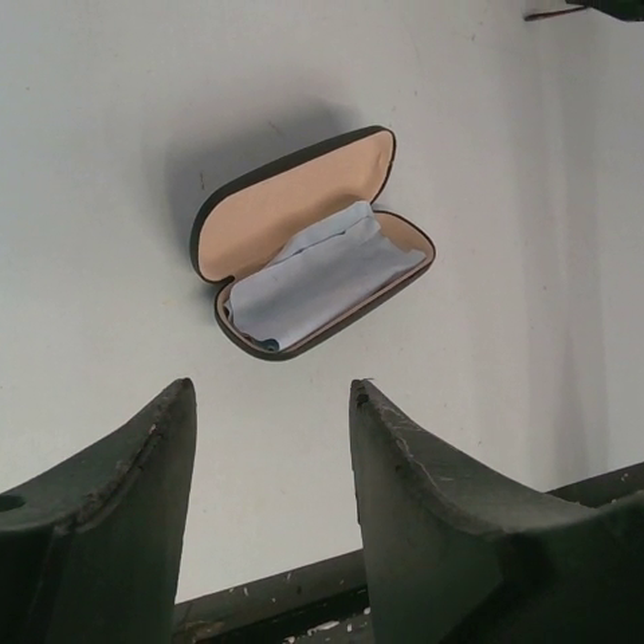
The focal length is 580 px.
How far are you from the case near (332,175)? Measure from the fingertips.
~9.4 inches
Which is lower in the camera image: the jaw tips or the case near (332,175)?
The jaw tips
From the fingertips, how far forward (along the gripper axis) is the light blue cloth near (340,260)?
~7.5 inches
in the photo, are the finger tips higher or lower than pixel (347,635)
Higher
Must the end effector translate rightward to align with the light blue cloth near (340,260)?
Yes
